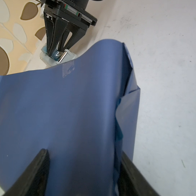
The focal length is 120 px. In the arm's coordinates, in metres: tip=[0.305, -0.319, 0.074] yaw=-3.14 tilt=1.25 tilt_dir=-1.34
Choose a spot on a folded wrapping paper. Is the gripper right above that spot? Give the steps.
Folded wrapping paper: at (56, 111)
Going straight down, the gripper lands at: (83, 156)
Gap right in the image ≈ -0.021 m
Gap up in the image ≈ 0.036 m
Image right, in the arm's axes = (cos(yaw), sin(yaw)) = (cos(-3.14), sin(-3.14)) = (-1.000, -0.002)
Image up, in the arm's axes = (-sin(yaw), cos(yaw)) = (0.002, -1.000)
Move = gap right × image right + gap up × image up = -0.021 × (-1.000, -0.002) + 0.036 × (0.002, -1.000) = (0.021, -0.036) m
New position = tip + move = (0.305, -0.319) + (0.021, -0.036) = (0.326, -0.355) m
Length of the move = √(0.021² + (-0.036)²) = 0.042 m
Lined up (within 0.02 m)? 0.042 ≥ 0.02, so no
